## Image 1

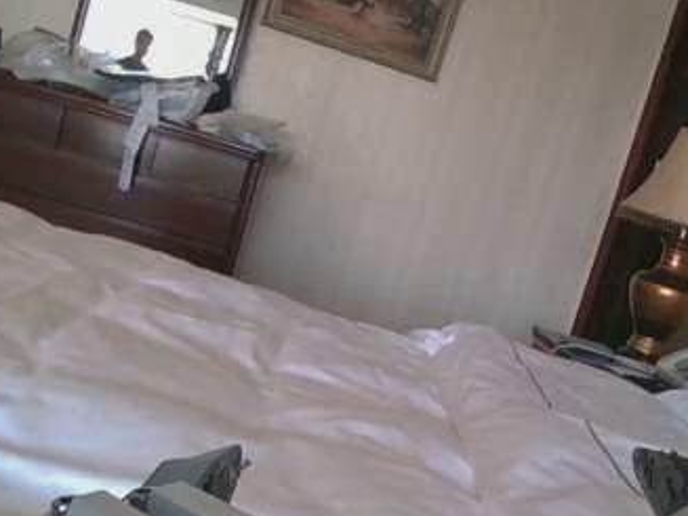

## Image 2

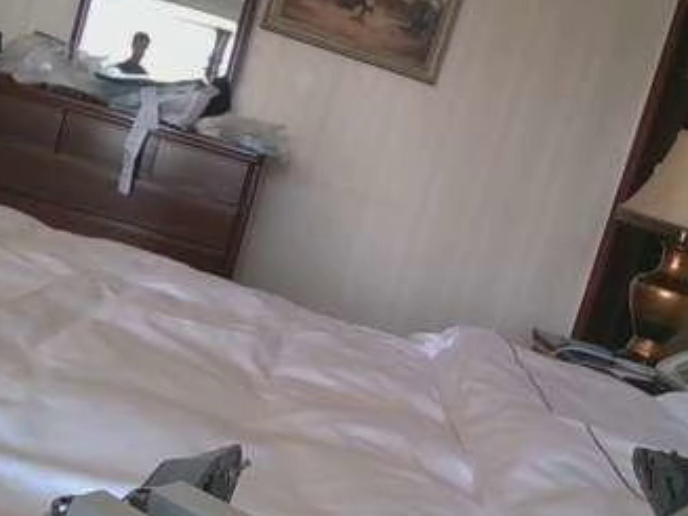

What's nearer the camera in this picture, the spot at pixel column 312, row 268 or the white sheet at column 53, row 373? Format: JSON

{"answer": "white sheet at column 53, row 373"}

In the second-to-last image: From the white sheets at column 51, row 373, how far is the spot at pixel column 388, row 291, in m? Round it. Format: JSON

{"answer_m": 3.0}

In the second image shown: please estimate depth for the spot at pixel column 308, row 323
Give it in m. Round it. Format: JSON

{"answer_m": 1.7}

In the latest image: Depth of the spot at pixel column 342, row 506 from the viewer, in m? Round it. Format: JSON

{"answer_m": 0.8}

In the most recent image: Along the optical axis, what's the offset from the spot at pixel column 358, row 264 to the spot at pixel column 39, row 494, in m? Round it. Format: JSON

{"answer_m": -3.1}

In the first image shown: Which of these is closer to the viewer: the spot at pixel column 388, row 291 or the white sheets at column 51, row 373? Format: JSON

{"answer": "white sheets at column 51, row 373"}

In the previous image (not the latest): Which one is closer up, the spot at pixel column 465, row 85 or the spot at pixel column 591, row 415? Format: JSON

{"answer": "spot at pixel column 591, row 415"}

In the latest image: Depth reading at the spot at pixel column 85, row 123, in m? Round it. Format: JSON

{"answer_m": 3.2}

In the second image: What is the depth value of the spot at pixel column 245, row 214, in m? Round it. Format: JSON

{"answer_m": 3.3}

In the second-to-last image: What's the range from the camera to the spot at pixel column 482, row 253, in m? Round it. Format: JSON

{"answer_m": 3.8}

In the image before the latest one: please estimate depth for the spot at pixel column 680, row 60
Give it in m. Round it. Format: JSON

{"answer_m": 3.6}

